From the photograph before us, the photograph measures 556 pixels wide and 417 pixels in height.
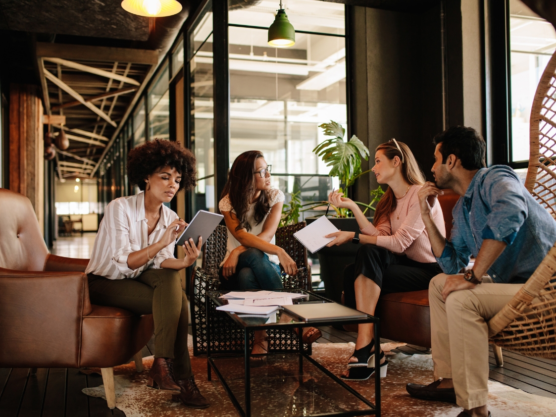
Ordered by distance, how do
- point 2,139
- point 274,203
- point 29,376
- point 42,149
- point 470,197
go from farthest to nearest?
point 42,149, point 2,139, point 274,203, point 29,376, point 470,197

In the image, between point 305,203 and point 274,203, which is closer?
point 274,203

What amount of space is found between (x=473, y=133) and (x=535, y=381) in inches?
49.7

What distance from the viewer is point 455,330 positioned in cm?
179

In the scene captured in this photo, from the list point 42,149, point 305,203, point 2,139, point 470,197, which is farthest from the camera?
point 42,149

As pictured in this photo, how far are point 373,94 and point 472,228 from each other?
240cm

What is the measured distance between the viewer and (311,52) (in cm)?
449

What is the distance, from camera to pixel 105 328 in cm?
205

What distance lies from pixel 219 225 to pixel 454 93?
6.46 feet

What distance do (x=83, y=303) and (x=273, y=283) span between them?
100 cm

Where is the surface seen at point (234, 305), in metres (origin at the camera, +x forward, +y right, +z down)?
(1.87, -0.17, 0.37)

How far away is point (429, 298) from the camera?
83.1 inches

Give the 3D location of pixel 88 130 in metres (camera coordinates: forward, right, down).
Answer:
(13.84, -5.40, -2.23)

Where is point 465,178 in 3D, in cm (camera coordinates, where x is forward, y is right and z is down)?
(206, 79, -13)

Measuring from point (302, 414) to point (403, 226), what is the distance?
108cm

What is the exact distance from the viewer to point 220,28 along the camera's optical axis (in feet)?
13.2

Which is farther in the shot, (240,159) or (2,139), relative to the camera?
(2,139)

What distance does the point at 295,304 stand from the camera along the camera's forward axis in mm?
1933

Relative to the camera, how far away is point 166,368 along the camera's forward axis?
204cm

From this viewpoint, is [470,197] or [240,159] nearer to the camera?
[470,197]

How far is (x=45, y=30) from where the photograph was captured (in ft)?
15.0

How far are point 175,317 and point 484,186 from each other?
1.38 metres

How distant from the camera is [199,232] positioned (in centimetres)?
232
